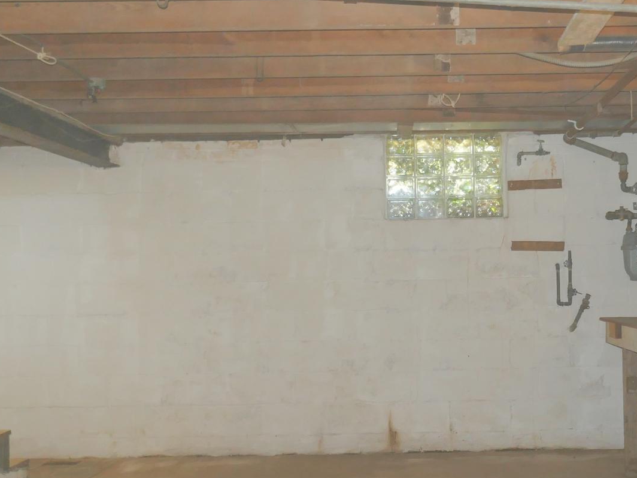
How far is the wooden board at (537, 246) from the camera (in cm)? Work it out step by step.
Edge pixels: (510, 245), (565, 246)
Real size ≈ 37.6 cm
Apparent size = √((565 - 510)² + (246 - 245)²) = 55 px
Focal length ≈ 850 px
Distance from the camera = focal length · real size / apparent size = 850 · 37.6 / 55 = 581.1 cm
